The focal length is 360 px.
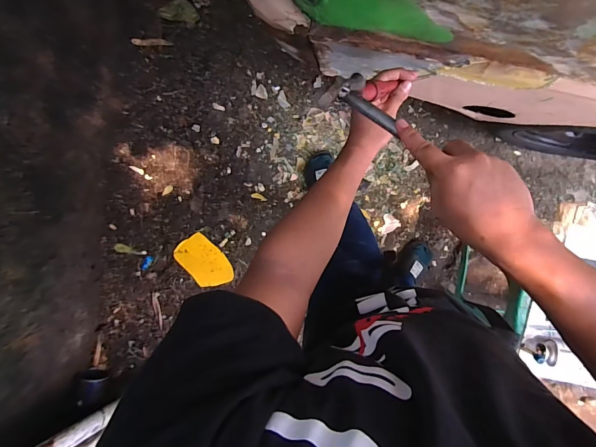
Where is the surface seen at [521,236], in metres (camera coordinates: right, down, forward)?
(0.197, 0.011, 0.300)

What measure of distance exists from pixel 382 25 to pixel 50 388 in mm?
1432

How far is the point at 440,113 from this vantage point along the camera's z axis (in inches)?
47.81

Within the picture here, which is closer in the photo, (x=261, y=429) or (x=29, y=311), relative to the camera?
(x=261, y=429)

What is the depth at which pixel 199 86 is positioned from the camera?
50.71 inches

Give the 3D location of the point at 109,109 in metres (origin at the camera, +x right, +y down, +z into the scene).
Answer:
(-0.631, -0.385, 1.269)

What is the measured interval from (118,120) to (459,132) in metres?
1.20

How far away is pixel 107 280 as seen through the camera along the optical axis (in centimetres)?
136.2

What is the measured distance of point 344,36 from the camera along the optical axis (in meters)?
0.51

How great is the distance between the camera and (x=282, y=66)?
126.8 centimetres

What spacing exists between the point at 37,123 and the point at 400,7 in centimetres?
99.9

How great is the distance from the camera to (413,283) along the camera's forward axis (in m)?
1.26

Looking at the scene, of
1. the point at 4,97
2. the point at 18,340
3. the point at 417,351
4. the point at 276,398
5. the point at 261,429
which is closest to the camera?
the point at 261,429

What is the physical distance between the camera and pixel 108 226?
1.34 m

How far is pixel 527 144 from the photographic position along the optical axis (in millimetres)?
1121

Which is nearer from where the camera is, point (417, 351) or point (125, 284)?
point (417, 351)

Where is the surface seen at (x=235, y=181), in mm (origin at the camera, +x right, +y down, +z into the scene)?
(-219, -150, 1309)

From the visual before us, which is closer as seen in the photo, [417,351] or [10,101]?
[417,351]

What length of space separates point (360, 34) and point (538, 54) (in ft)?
0.76

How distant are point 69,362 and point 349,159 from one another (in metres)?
1.28

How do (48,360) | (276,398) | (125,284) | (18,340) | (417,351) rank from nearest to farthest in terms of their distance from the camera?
(276,398) < (417,351) < (18,340) < (48,360) < (125,284)

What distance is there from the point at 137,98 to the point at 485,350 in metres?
1.35

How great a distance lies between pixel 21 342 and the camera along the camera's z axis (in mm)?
1089
